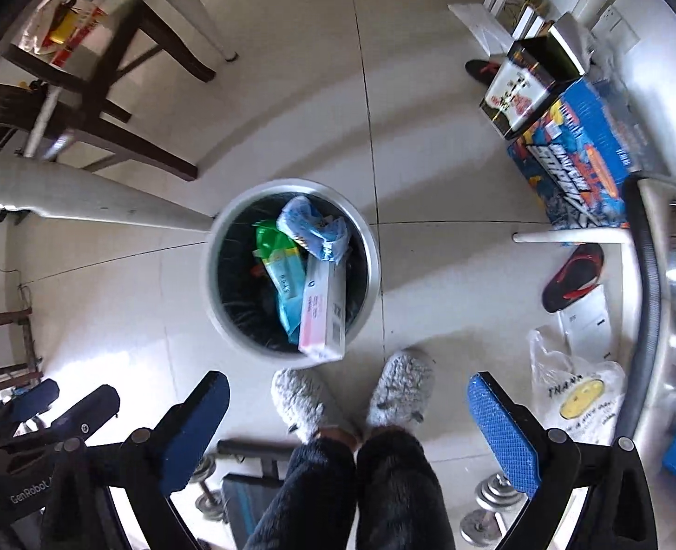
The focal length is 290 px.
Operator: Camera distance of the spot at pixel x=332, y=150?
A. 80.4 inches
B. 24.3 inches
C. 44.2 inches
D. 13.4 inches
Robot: B
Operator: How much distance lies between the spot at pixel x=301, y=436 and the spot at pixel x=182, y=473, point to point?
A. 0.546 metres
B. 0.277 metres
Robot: A
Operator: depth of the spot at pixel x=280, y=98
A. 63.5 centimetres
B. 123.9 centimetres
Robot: A
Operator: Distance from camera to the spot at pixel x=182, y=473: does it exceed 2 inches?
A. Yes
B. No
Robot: A
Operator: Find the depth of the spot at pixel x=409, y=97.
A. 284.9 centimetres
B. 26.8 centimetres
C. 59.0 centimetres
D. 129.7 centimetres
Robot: C
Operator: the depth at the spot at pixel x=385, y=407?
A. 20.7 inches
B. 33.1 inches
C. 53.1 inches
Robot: A
